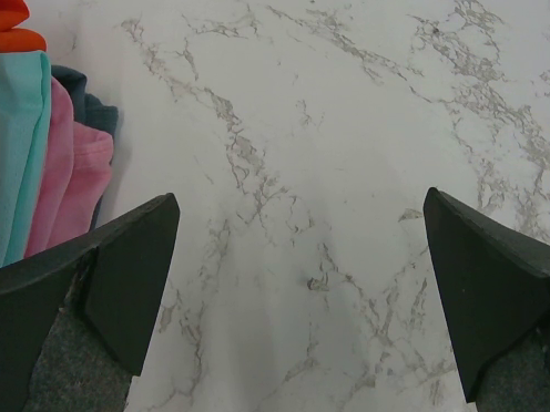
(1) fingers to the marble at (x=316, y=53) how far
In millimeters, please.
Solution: 160 mm.
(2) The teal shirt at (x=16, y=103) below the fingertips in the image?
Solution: No.
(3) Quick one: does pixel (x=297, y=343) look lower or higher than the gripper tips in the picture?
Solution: In the picture, pixel (x=297, y=343) appears lower than the gripper tips.
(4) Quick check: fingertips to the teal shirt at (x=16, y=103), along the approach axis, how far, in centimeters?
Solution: About 4.7 cm.
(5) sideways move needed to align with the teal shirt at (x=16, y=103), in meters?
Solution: My estimate is 0.117 m left.
